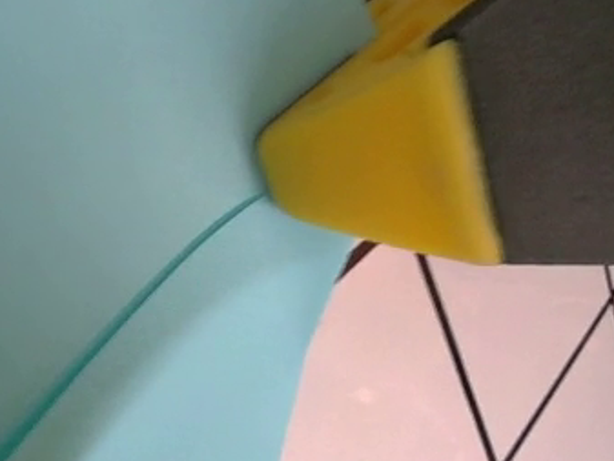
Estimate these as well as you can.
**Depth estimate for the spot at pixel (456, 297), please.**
8.2 inches

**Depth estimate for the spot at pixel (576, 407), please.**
10.6 inches

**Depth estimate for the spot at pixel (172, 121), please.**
4.7 inches

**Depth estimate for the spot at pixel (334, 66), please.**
5.1 inches

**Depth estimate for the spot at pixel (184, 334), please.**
5.0 inches

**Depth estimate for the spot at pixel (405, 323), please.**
7.5 inches

